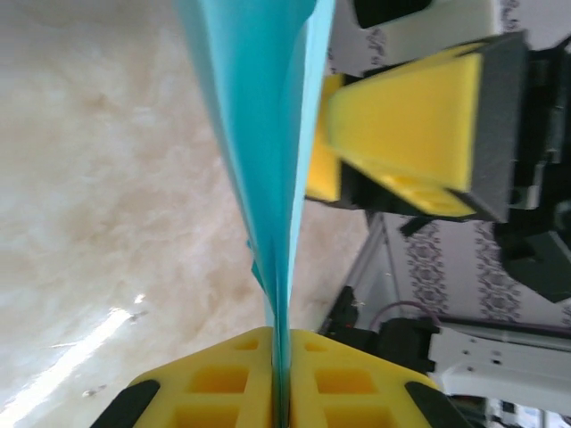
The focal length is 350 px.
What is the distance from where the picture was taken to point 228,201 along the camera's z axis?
1.124 ft

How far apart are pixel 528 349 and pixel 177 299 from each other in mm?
367

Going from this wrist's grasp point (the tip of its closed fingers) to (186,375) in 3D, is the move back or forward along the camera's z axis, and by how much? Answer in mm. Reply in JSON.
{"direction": "back", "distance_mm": 28}

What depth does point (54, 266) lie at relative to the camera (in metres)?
0.21

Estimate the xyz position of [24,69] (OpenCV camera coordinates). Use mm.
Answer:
(-147, -85, 200)

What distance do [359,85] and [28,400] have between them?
24.3cm

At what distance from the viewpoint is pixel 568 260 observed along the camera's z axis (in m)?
0.20

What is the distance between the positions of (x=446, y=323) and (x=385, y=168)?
78.7 cm

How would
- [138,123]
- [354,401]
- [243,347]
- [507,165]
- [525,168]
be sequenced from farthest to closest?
1. [138,123]
2. [525,168]
3. [507,165]
4. [243,347]
5. [354,401]

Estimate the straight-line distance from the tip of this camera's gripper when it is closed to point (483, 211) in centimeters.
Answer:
6.8

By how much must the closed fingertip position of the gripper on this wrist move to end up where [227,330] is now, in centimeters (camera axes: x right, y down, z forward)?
(-5.1, 7.6, 24.6)

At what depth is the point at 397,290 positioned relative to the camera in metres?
0.80

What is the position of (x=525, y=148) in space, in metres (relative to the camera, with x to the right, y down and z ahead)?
(0.090, -0.025, 0.127)

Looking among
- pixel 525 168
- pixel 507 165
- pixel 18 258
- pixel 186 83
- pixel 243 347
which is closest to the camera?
pixel 243 347

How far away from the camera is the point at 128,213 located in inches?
9.98

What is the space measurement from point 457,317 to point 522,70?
0.77 m

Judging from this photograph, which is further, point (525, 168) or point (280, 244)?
point (525, 168)

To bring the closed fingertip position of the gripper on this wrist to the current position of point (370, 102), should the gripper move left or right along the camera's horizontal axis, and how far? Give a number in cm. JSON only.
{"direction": "right", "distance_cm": 2.2}

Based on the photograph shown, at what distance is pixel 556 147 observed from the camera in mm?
130

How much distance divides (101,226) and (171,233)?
0.196 ft

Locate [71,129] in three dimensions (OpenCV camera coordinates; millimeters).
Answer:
(-132, -56, 221)

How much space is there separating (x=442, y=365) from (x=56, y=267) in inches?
15.33

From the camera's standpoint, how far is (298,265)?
450 millimetres

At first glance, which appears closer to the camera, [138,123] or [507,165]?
[507,165]

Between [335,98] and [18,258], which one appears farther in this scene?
[18,258]

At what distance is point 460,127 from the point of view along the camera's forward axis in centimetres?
8.6

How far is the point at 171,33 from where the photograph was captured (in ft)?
0.94
